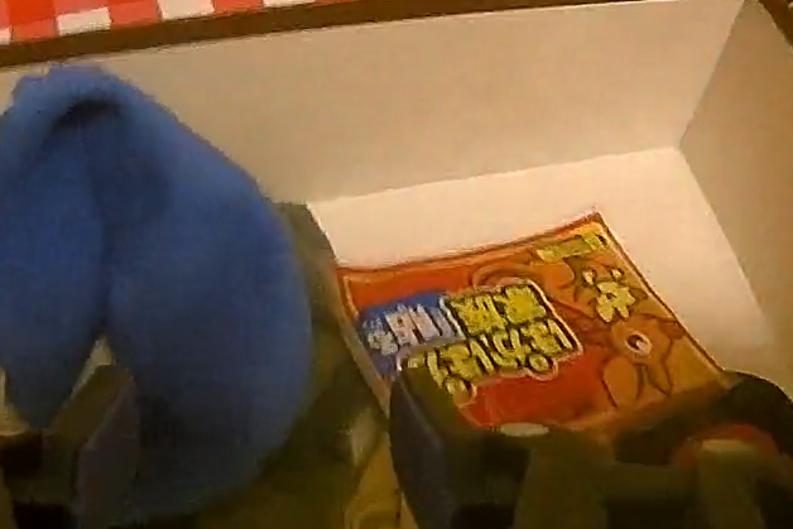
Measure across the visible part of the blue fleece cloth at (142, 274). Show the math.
Physical size ≈ 12.0 cm
Edges: (8, 402), (248, 174)
Size in pixels = √((248 − 8)² + (402 − 174)²) = 331 px
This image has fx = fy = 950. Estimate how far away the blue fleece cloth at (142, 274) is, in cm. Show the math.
Distance from the camera = focal length × physical size / size in pixels = 950 × 12.0 / 331 = 34.4 cm
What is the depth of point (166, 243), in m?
0.32
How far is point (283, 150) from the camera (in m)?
0.39
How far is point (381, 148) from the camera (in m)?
0.40
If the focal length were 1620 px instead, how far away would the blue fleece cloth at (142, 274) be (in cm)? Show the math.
Distance from the camera = focal length × physical size / size in pixels = 1620 × 12.0 / 331 = 58.7 cm
